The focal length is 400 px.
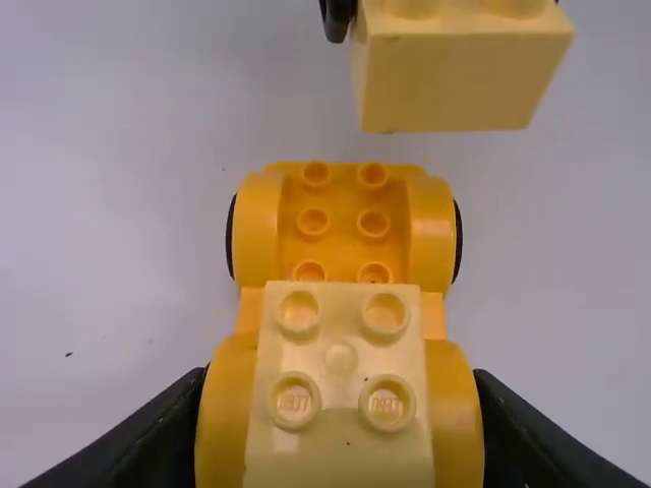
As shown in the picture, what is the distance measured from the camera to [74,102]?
0.161 m

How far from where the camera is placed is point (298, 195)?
0.110 m

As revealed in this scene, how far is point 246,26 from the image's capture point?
0.186m

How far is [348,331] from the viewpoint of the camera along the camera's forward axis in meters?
0.076

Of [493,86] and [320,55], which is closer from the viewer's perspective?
[493,86]

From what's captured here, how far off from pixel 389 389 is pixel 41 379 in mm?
99

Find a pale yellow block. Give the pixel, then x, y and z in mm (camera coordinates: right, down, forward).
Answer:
(341,350), at (1, 19, 74)

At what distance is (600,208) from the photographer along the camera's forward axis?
137 mm

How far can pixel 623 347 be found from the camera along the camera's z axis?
0.114m

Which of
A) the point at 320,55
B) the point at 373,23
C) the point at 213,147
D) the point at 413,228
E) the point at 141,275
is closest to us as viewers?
the point at 373,23

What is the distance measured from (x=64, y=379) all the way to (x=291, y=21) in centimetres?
17.3

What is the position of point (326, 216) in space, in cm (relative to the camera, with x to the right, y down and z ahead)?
(-0.2, -0.8, 10.5)

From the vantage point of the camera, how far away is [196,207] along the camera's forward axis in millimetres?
136

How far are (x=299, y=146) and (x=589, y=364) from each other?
4.62 inches

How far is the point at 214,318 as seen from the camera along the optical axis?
0.117 m

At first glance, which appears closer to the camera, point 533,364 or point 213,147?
point 533,364

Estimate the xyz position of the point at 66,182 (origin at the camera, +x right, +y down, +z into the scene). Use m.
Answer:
(-0.096, -0.023, 0.141)

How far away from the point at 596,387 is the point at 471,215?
2.45 inches
